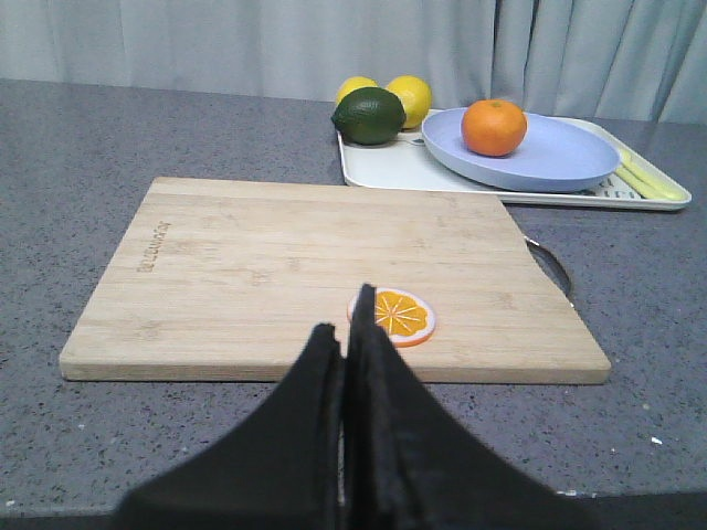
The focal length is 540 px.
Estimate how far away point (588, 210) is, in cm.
56.5
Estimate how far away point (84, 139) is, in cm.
60.5
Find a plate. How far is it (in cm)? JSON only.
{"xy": [558, 159], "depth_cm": 67.5}
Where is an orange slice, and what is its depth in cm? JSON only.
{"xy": [405, 317], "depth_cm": 35.5}
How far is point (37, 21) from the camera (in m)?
0.716
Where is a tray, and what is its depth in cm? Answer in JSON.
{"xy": [401, 165], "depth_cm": 62.1}
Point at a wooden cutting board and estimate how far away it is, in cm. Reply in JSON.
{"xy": [224, 273], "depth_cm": 38.5}
